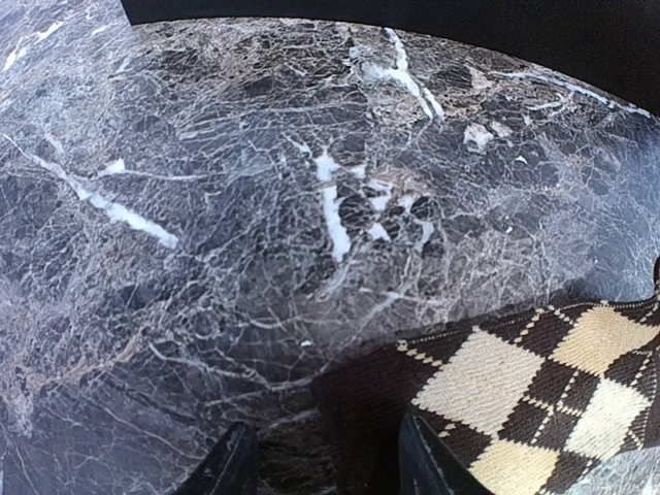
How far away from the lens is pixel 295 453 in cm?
9.6

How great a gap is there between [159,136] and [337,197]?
0.234ft

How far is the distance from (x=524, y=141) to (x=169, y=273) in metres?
0.153

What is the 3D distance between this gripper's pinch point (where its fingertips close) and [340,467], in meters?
0.017

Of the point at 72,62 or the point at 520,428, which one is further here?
the point at 72,62

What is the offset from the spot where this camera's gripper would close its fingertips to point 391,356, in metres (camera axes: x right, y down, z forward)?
(0.019, -0.019, 0.012)

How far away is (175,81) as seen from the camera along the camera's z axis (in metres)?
0.128

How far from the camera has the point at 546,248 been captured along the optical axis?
122 millimetres

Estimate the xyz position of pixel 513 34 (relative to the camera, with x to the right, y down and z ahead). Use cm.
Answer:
(9.7, -10.8, 13.8)

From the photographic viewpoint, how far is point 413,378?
0.100 metres

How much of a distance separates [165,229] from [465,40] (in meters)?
0.164

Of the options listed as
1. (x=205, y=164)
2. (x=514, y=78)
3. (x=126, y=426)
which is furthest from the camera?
(x=514, y=78)

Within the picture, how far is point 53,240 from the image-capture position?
0.347 feet

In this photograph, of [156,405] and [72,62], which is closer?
[156,405]

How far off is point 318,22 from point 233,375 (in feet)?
0.503

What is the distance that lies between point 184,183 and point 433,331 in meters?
0.098

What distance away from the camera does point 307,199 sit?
11.8cm

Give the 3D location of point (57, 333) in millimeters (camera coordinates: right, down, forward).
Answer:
(-92, 30, 97)

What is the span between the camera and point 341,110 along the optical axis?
13.0 cm

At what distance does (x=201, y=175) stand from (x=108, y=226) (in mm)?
38

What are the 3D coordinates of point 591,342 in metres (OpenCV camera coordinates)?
(0.106, 0.037, 0.108)

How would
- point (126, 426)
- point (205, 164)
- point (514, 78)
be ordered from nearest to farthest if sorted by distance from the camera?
point (126, 426) → point (205, 164) → point (514, 78)

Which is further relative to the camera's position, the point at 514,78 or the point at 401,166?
the point at 514,78

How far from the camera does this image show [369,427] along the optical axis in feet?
0.315

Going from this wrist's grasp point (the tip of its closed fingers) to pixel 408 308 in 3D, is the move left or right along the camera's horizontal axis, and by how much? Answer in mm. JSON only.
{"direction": "right", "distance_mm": 26}

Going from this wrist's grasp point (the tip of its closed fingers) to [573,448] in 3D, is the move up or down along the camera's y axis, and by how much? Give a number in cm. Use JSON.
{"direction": "down", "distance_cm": 2.4}

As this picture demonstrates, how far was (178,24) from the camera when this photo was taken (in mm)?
138
